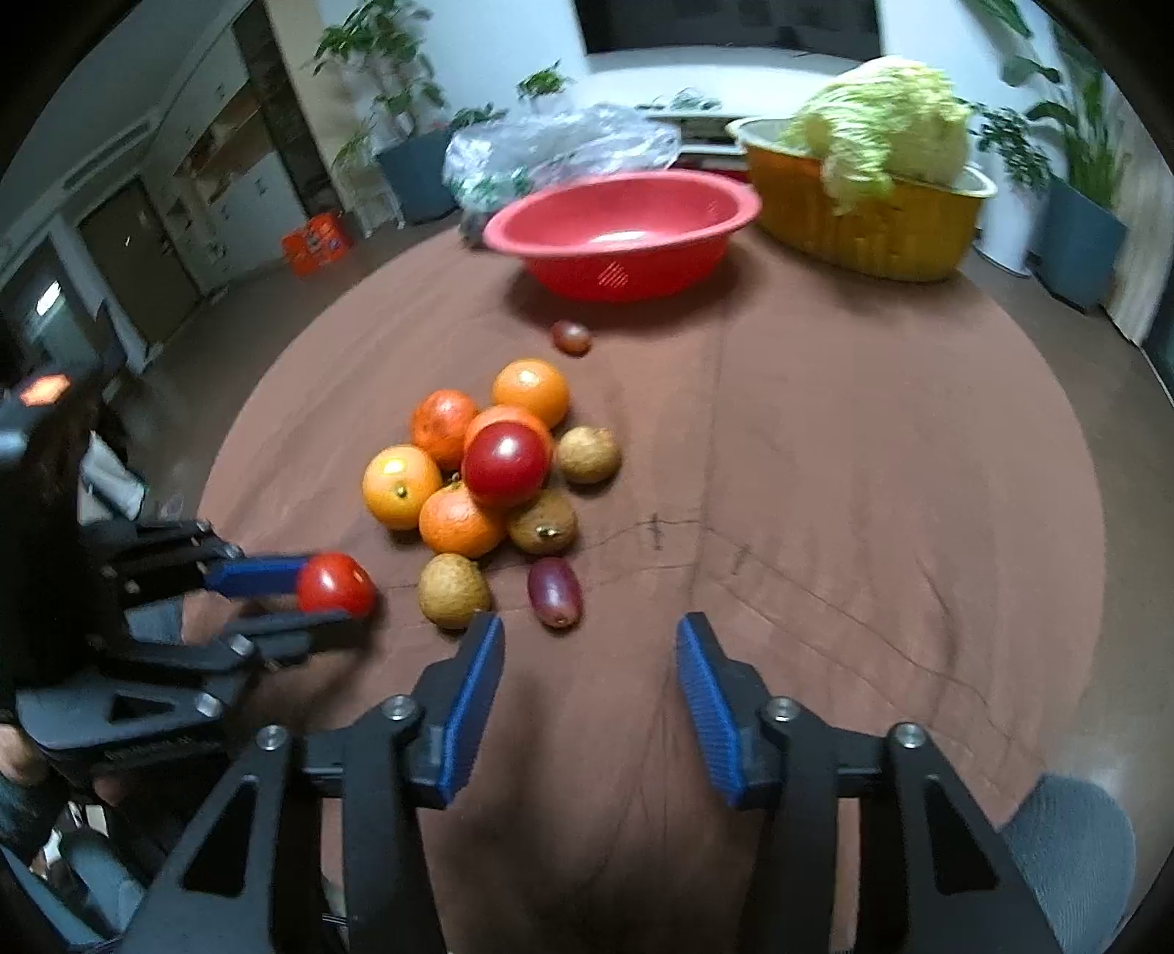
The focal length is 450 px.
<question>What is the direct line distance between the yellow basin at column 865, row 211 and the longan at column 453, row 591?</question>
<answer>35.3cm</answer>
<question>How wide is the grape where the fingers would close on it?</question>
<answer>1.9cm</answer>
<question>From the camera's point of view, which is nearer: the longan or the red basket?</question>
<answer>the longan</answer>
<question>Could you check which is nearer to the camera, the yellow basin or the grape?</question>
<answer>the grape</answer>
